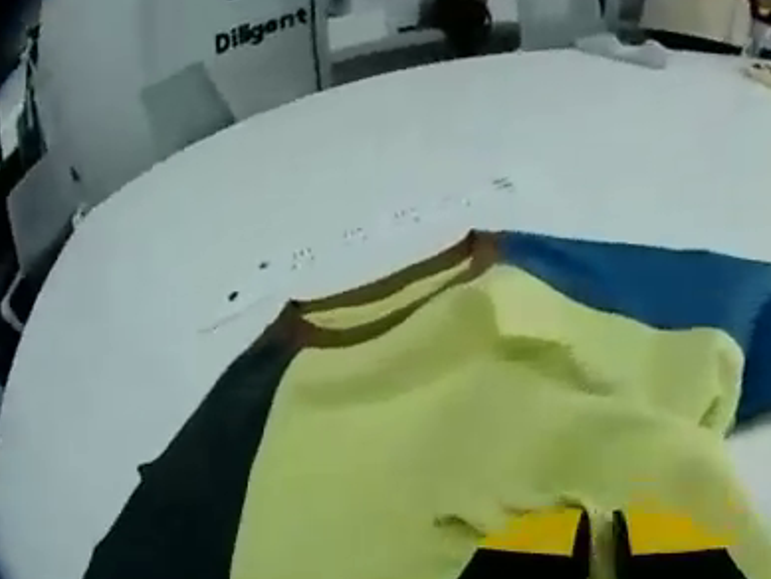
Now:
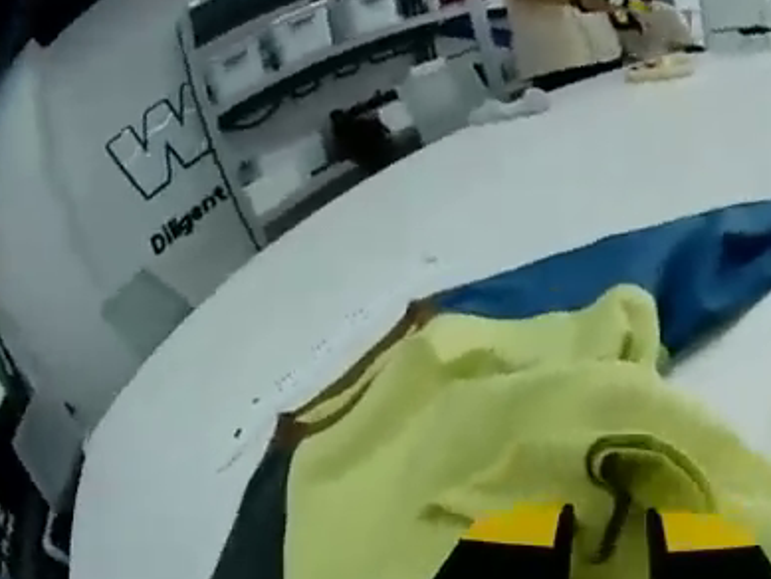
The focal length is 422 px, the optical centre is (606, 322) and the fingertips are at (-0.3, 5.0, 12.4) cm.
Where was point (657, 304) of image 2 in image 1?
[744, 367]
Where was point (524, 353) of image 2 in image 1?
[590, 358]
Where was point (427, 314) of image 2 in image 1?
[487, 254]
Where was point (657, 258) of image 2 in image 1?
[751, 309]
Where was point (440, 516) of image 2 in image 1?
[454, 524]
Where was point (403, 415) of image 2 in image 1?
[432, 369]
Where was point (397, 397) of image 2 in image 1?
[431, 346]
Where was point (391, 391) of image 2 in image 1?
[427, 337]
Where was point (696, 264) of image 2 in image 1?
out of view
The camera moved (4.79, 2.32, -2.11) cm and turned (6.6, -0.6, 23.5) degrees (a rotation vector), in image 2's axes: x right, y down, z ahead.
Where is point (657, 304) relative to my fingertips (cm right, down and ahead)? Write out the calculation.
In image 1: (744, 367)
Lens distortion: small
Without the rotation = (744, 367) rotated by (-6.6, 0.6, -23.5) degrees = (767, 355)
Disparity in x = 767 − 657 = 110 px
Pixels from centre = 767 − 606 = 161 px
Depth = (focal length × move right − pixels from centre × move ahead) ÷ disparity = (422 × 4.79 − 161 × (-2.11)) ÷ 110 = (2021.38 − (-339.71)) ÷ 110 = 2361.09 ÷ 110 = 21.5 cm
Right of the camera = (x − centre x) × depth ÷ focal length = (657 − 606) × 21.5 ÷ 422 = 2.6 cm
Down from the camera = (y − centre y) × depth ÷ focal length = (304 − 322) × 21.5 ÷ 422 = -0.9 cm
Offset = (right, down, depth) − fingertips = (2.6, -0.9, 21.5) − (-0.3, 5.0, 12.4) = (2.9, -5.9, 9.1) cm
Between the fingers? no
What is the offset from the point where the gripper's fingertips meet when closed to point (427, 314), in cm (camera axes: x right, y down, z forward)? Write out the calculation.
In image 1: (487, 254)
Lens distortion: too large to triangulate
Estimated depth ≈ 27.4 cm
Right of the camera ≈ -12.4 cm
Down from the camera ≈ -0.6 cm
Offset = (right, down, depth) − fingertips = (-12.4, -0.6, 27.4) − (-0.3, 5.0, 12.4) = (-12.1, -5.6, 15.0) cm
Between the fingers? no
